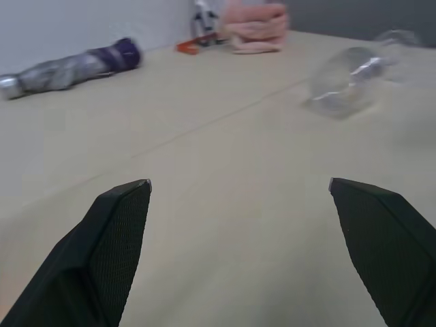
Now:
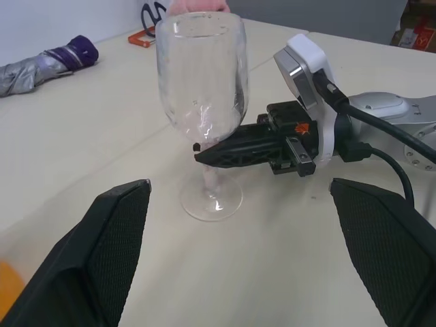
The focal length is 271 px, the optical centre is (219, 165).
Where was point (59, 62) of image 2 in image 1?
[101, 61]
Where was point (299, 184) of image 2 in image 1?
hidden
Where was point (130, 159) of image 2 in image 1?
[149, 162]
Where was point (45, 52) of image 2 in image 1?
[88, 51]
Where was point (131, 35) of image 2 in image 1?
[179, 44]
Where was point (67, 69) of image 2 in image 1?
[108, 69]
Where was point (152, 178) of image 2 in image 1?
[170, 188]
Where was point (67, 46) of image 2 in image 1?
[112, 47]
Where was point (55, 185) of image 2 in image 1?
[54, 185]
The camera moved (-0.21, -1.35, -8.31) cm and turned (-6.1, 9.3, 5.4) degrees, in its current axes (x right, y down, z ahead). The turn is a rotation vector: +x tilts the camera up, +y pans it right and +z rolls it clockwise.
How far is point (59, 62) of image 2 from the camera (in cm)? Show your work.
In image 1: (101, 61)
Lens distortion: small
With the camera's turn undone = (101, 61) rotated by (6.1, -9.3, -5.4) degrees = (24, 30)
Shift in x = 24 - 59 = -35 px
Pixels from centre = 24 - 219 = -195 px
Depth = (focal length * move right - pixels from centre * move ahead) / shift = (271 * (-0.21) - (-195) * (-8.31)) / (-35) = (-56.91 - 1620.45) / (-35) = -1677.36 / (-35) = 47.9 cm
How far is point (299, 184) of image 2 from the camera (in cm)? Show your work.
In image 1: hidden, so can't triangulate
Estimated depth: about 29.5 cm
